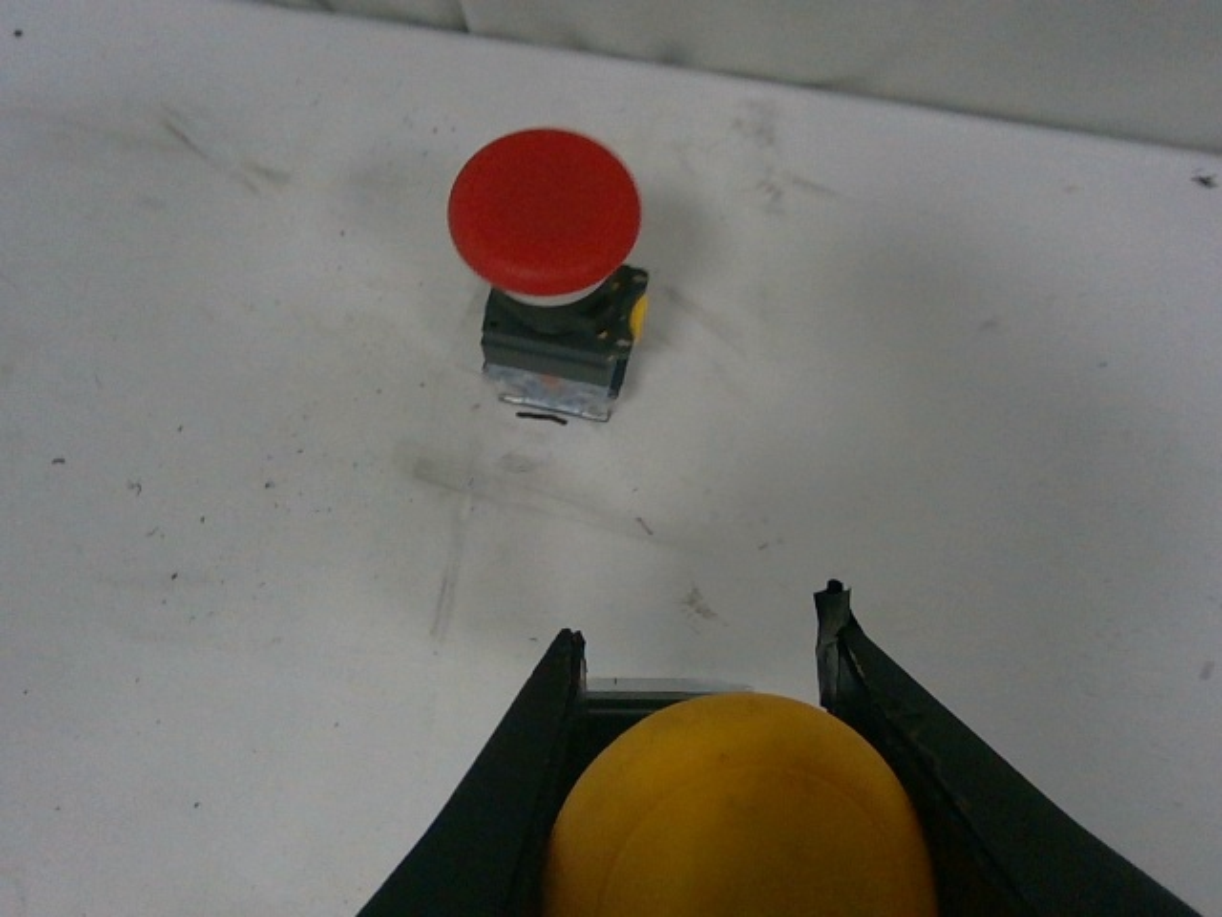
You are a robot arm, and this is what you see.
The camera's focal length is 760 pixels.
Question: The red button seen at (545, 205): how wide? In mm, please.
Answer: 38 mm.

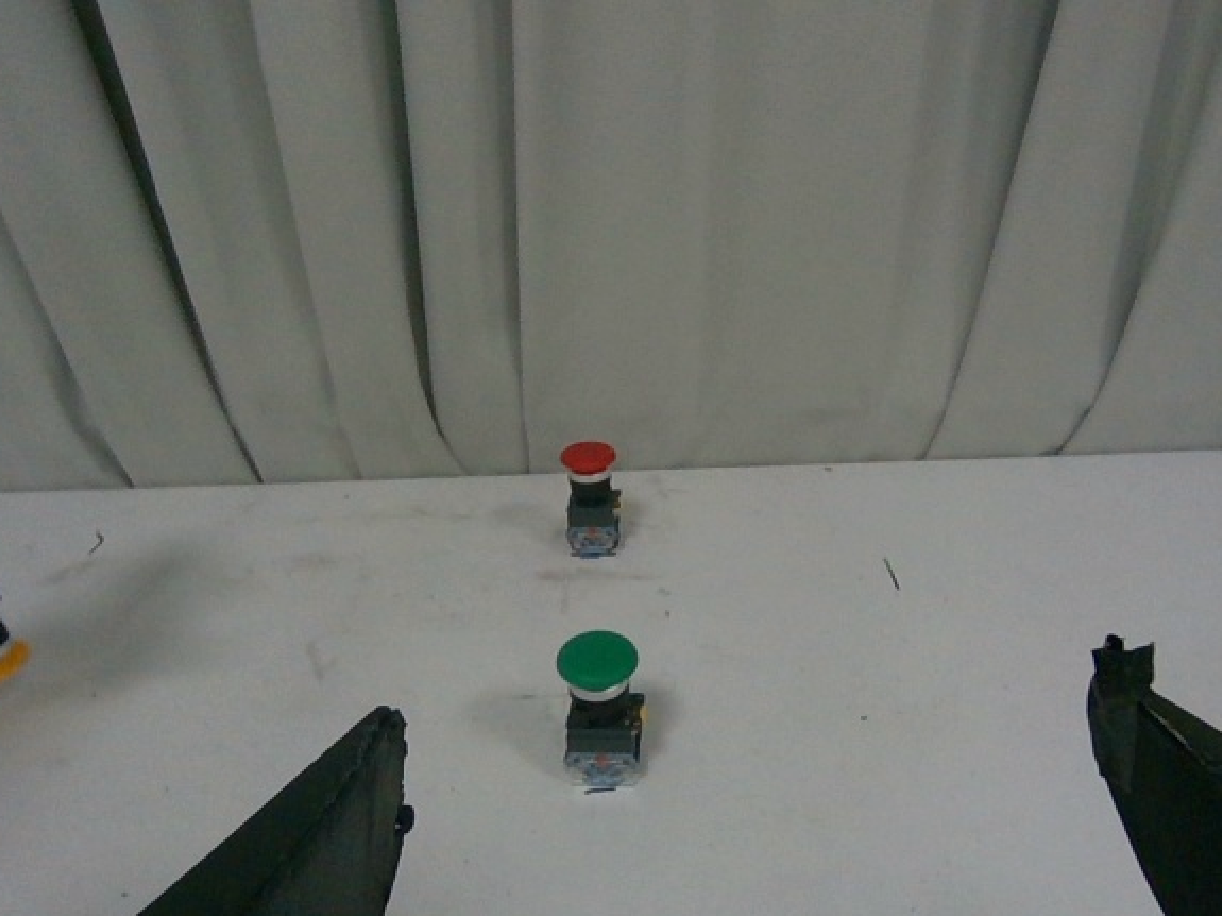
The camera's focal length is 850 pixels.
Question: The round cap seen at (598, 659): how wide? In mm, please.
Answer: 37 mm.

